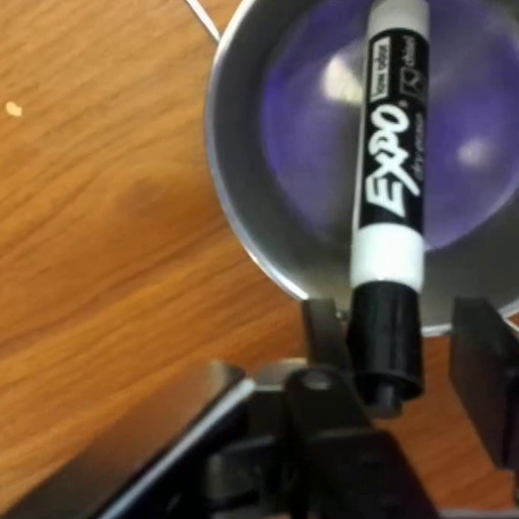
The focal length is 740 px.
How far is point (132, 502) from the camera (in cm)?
9.4
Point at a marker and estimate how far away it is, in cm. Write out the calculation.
Position in the image: (386, 262)
Opposite edges: (355, 203), (423, 204)
Span in pixels = √((423 − 355)² + (204 − 203)²) = 68 px
Actual span ≈ 1.6 cm
Distance from the camera = focal length × actual span / span in pixels = 740 × 1.6 / 68 = 17.4 cm
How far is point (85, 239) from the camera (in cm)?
25.5
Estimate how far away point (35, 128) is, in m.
0.247
